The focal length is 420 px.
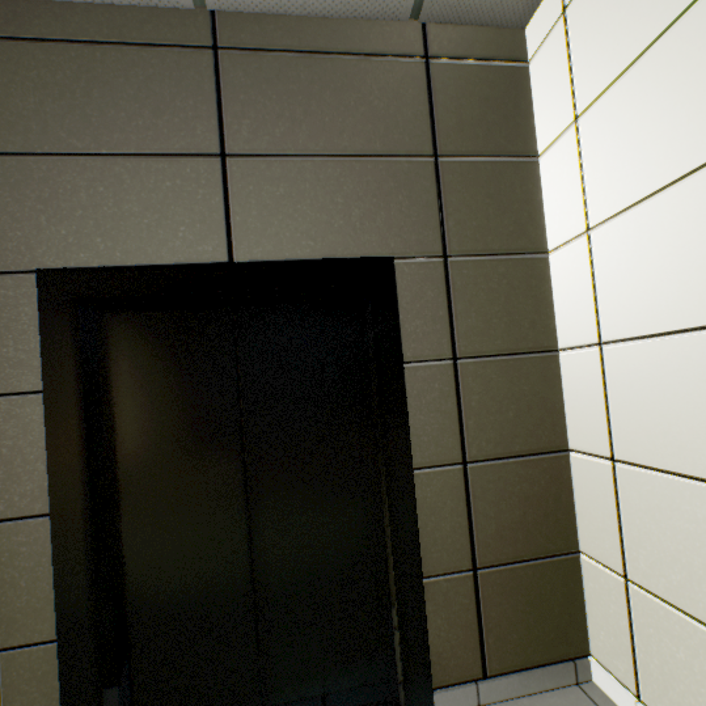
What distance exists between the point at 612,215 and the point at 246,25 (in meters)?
1.85

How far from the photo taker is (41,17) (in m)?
1.93

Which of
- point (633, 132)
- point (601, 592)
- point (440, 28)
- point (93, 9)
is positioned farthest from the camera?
point (440, 28)

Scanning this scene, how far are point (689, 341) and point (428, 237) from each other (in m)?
1.15

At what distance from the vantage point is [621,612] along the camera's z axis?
1718 mm

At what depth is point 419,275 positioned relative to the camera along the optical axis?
2.02 m

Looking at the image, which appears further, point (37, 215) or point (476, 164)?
point (476, 164)

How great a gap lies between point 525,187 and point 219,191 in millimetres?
1493

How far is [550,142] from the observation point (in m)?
2.04

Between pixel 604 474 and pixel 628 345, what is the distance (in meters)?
0.60

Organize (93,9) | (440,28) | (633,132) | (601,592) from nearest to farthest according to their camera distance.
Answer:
(633,132), (601,592), (93,9), (440,28)

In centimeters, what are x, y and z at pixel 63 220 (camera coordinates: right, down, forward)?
(-121, -55, 186)

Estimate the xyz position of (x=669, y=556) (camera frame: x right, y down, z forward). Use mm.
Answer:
(1173, 751, 1459)

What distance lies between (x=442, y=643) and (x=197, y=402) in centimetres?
159

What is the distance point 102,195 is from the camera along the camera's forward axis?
189 centimetres

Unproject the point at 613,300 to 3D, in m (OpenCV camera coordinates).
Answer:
(1.08, -0.21, 1.68)

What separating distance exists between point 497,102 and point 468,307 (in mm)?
1067

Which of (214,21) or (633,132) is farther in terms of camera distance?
(214,21)

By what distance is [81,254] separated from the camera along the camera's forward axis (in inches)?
73.1

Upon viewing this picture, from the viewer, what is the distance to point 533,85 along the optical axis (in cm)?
215

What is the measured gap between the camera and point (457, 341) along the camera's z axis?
2008mm

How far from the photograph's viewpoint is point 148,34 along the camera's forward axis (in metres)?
1.97

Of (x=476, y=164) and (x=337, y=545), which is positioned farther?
(x=476, y=164)
